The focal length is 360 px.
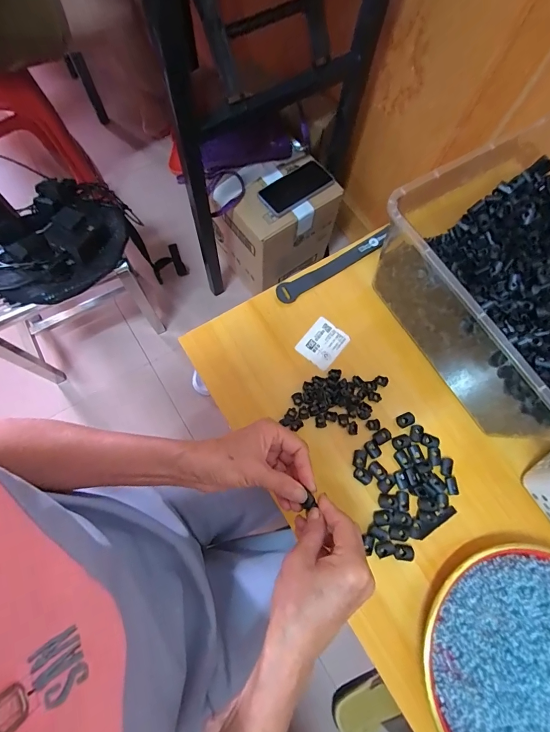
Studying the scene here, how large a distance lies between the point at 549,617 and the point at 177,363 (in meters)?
0.850

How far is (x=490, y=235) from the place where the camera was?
474 mm

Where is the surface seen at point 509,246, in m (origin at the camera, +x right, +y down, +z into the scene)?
(0.305, -0.156, 0.465)

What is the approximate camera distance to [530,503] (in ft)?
1.349

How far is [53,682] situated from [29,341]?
0.878 metres

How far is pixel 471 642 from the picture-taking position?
0.355 m

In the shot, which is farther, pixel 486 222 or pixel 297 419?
pixel 486 222

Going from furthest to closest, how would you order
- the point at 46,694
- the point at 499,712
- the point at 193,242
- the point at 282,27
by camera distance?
the point at 193,242 → the point at 282,27 → the point at 499,712 → the point at 46,694

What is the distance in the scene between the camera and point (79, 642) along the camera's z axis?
0.206 m

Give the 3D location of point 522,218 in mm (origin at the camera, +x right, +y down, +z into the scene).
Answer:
(316, -189, 456)

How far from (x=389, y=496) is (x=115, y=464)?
292mm

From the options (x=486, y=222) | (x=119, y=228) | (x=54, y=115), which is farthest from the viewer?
(x=54, y=115)

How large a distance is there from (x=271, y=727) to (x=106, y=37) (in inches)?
44.23

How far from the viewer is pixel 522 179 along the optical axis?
46.7 centimetres

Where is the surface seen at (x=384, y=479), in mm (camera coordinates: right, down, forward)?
(125, 130, 409)

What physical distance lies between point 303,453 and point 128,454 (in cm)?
16.2

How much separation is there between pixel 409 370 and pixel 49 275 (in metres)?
0.652

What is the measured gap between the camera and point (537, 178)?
463 mm

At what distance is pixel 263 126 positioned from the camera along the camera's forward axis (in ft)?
2.500

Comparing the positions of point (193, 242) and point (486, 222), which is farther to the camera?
point (193, 242)

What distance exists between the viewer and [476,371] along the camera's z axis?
41.5 centimetres

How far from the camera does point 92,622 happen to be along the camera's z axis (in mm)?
214

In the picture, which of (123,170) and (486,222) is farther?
(123,170)
